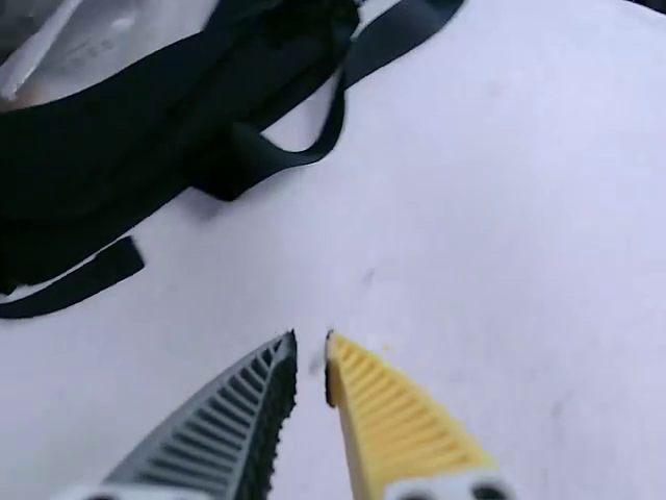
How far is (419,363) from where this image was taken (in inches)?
10.01

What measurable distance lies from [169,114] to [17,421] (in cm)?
18.5

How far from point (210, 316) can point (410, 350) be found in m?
0.116

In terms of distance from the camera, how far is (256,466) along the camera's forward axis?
88mm

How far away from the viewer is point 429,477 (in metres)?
0.081

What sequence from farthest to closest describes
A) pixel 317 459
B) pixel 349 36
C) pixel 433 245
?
pixel 349 36
pixel 433 245
pixel 317 459

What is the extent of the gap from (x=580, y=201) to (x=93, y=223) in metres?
0.303

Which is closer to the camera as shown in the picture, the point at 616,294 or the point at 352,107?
the point at 616,294

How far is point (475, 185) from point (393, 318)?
10.8cm

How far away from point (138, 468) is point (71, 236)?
0.243 metres

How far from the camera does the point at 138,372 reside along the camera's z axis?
26.0 cm

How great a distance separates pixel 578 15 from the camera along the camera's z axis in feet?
1.256

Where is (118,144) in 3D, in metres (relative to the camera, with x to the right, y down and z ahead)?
(-0.112, -0.056, 0.247)

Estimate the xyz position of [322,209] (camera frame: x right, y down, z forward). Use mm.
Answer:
(-6, -27, 304)

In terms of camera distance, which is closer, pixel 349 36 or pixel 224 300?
pixel 224 300

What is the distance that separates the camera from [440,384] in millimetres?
248

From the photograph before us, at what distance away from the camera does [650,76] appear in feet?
1.137

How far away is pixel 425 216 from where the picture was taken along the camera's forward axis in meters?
0.299

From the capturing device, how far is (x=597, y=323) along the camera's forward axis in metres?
0.261

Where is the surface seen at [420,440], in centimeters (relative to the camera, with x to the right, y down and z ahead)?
(1.7, 3.6, 8.9)

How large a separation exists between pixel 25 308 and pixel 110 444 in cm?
9.8

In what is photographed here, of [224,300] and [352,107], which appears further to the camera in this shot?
[352,107]

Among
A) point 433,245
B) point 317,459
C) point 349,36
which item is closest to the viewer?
point 317,459
